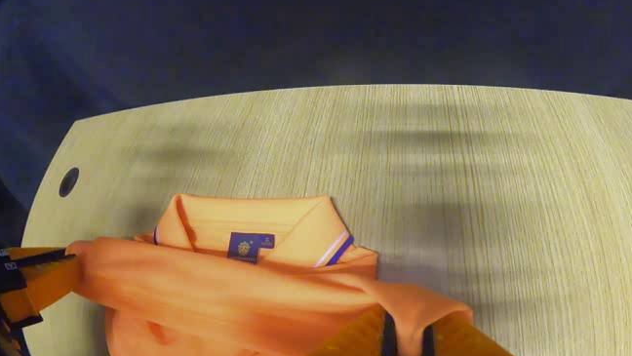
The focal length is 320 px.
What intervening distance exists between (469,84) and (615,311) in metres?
0.27

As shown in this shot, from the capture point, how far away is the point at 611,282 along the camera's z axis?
0.437ft

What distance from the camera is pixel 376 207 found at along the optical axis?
0.23 meters

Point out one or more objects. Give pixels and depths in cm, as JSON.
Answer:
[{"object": "collar", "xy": [264, 228], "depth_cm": 23.8}]

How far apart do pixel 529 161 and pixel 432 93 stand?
0.418 ft

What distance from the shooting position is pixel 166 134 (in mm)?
354

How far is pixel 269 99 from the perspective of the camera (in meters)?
0.34

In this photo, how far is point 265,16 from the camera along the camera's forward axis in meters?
0.24

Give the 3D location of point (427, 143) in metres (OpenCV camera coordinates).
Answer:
(0.095, -0.034, 0.253)

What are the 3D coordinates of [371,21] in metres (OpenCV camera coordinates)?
(0.038, -0.148, 0.229)

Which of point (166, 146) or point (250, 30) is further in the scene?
point (166, 146)

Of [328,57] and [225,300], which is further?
[328,57]

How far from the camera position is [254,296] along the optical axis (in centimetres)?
19.7

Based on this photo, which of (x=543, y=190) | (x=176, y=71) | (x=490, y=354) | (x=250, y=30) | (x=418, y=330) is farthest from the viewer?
(x=176, y=71)

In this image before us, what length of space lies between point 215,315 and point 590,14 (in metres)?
0.39

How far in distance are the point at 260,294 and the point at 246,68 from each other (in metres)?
0.25

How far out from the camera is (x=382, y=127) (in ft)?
0.91

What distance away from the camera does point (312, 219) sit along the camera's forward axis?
8.97 inches
